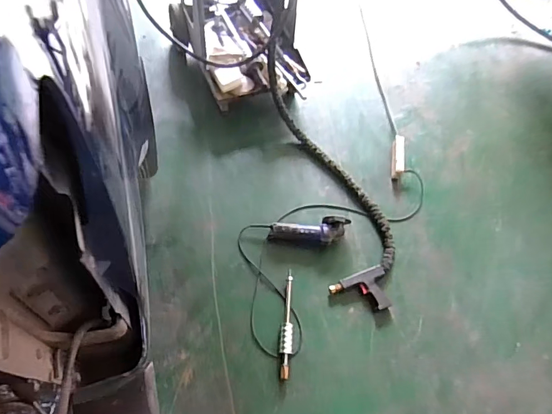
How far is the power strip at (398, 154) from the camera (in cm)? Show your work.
Endpoints: (397, 134), (397, 180)
Real size ~ 18.5 cm
Apparent size = 180 - 134 = 46 px
Focal length ~ 430 px
Distance from the camera = focal length * real size / apparent size = 430 * 18.5 / 46 = 172.9 cm
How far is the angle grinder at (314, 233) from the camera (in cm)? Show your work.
Endpoints: (267, 235), (350, 224)
Real size ~ 30.4 cm
Apparent size = sqrt((350 - 267)**2 + (235 - 224)**2) = 84 px
Distance from the camera = focal length * real size / apparent size = 430 * 30.4 / 84 = 155.6 cm
